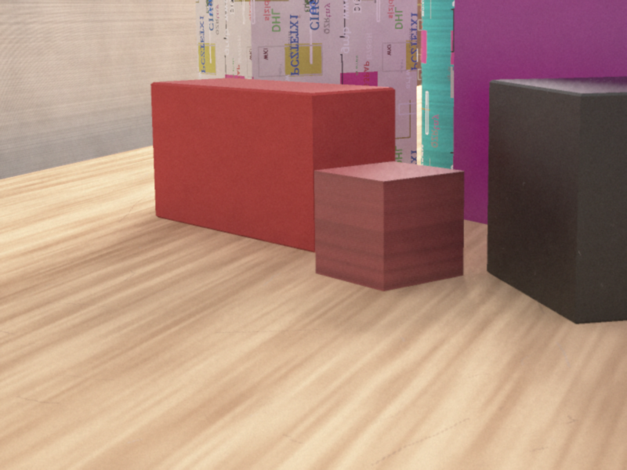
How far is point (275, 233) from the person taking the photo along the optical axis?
0.479m

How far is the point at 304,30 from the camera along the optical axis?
578mm

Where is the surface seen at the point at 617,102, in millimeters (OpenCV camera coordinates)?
(86, -38, 343)

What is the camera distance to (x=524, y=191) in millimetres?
385

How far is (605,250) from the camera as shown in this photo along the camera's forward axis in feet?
1.149

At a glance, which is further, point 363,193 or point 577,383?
point 363,193

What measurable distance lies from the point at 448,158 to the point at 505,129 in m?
0.249

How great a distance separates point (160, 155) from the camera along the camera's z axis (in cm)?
53.7

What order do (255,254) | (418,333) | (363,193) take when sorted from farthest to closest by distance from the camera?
(255,254) → (363,193) → (418,333)

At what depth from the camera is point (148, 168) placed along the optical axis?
0.721 metres

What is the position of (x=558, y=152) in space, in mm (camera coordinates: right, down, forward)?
(72, -24, 357)

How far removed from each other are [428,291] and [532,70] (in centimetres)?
13.0

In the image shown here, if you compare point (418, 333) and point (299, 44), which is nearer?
point (418, 333)

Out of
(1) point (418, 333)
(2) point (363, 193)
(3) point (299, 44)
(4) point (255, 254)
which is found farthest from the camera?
(3) point (299, 44)

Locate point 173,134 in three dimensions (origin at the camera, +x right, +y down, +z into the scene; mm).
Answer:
(-61, -44, 526)

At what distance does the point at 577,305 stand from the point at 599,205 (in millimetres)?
30

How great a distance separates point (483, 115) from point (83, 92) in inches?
18.61

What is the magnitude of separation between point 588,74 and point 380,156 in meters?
0.085

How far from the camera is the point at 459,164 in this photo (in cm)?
52.9

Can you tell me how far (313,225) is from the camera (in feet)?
1.508

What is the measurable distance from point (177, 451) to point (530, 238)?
0.543 ft

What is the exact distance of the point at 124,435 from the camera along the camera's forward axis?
266mm

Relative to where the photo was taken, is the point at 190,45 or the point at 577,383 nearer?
the point at 577,383
